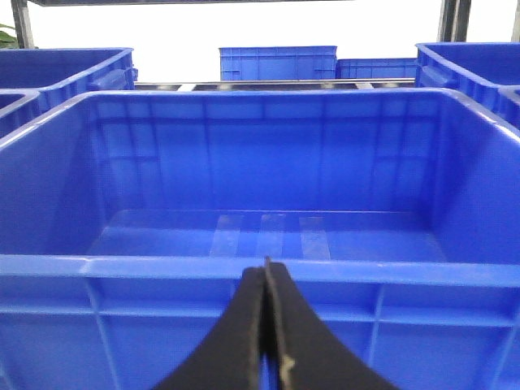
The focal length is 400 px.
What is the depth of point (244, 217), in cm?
51.7
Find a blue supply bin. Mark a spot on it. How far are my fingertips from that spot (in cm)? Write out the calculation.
Where the fingertips would meet: at (267, 295), depth ≈ 11.7 cm
Blue supply bin: at (296, 62), depth ≈ 143.9 cm
Ahead = object depth - fingertip depth = 143.9 - 11.7 = 132.2 cm
Right of the fingertips ≈ 13.8 cm
Down from the fingertips ≈ -47.2 cm
Straight-line distance = √(ahead² + right² + down²) = √(132.2² + 13.8² + (-47.2)²) = 141.1 cm
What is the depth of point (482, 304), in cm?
19.0
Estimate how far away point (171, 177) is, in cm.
51.1
